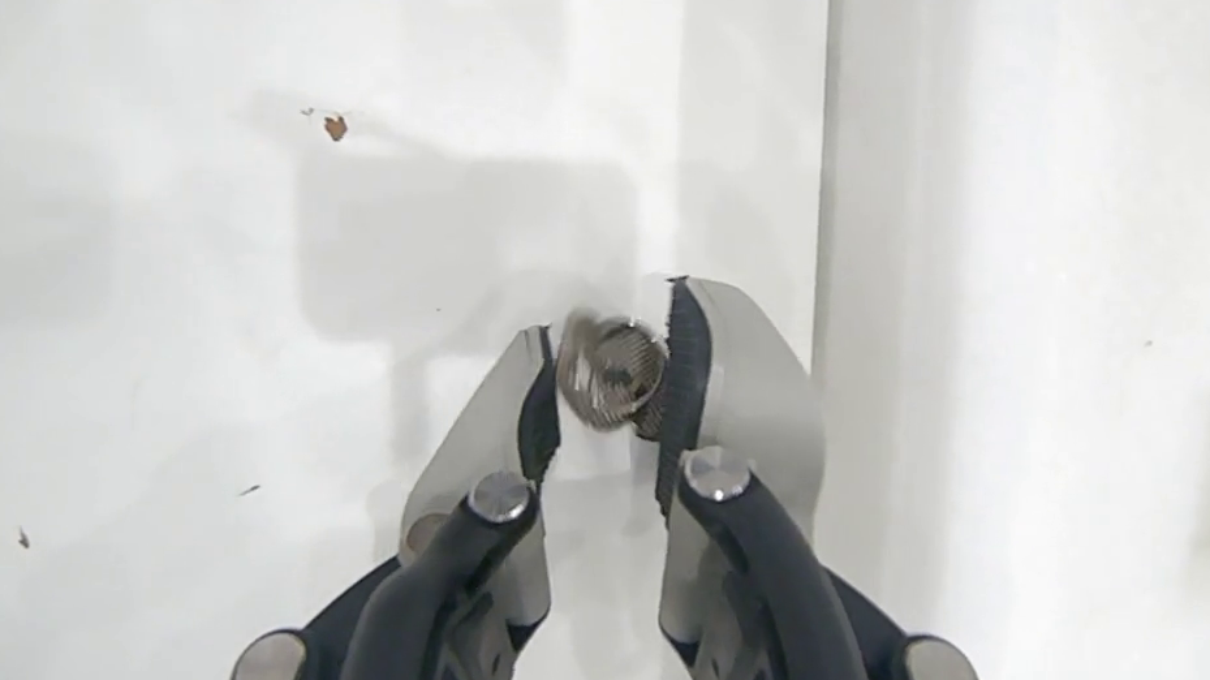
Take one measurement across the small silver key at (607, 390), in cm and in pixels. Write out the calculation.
Real span ≈ 2.5 cm
Edge pixels: (601, 432), (618, 318)
Span in the image = √((618 - 601)² + (432 - 318)²) = 115 px
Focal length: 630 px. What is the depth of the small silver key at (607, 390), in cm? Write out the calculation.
Distance = focal length · real span / span in the image = 630 · 2.5 / 115 = 13.7 cm
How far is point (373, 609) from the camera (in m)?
0.07
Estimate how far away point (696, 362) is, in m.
0.11
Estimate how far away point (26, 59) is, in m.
0.11
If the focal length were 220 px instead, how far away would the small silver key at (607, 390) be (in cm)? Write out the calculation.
Distance = focal length · real span / span in the image = 220 · 2.5 / 115 = 4.8 cm
